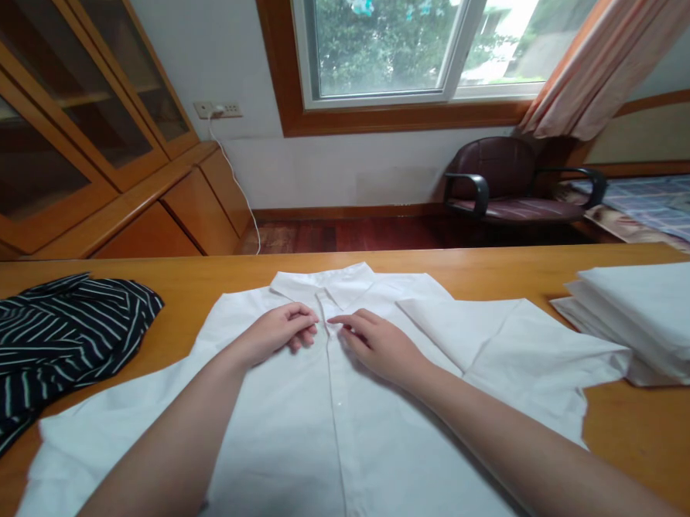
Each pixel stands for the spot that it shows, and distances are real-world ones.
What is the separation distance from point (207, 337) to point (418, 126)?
5.408ft

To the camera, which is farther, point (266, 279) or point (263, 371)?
point (266, 279)

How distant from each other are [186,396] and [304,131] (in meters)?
1.588

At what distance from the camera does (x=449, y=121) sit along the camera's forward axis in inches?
54.24

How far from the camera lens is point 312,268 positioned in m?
0.530

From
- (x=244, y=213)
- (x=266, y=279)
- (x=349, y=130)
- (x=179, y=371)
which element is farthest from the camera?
(x=244, y=213)

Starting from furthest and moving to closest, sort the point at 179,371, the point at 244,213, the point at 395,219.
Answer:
the point at 395,219, the point at 244,213, the point at 179,371

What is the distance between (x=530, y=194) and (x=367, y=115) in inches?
44.61

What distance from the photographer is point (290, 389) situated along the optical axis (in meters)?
0.308

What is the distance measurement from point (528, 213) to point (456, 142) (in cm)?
67.1

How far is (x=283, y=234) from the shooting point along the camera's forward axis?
170.2 cm

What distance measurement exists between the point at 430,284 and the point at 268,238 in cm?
141.9

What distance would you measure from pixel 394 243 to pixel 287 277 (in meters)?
1.399

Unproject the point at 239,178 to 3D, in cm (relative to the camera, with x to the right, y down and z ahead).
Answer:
(-67.9, -68.6, 151.0)

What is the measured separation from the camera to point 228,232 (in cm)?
139.4

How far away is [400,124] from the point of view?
4.490ft

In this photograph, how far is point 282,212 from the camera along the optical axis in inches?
70.66

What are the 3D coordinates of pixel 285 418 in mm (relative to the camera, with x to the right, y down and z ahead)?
(-72, 261, 284)

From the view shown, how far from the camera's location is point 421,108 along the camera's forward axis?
131.8 centimetres

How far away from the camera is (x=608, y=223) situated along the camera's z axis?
1.215 m

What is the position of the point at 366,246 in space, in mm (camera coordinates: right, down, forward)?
(141, -111, 1668)

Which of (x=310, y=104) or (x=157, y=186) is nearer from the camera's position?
(x=157, y=186)

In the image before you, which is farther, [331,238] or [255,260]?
[331,238]
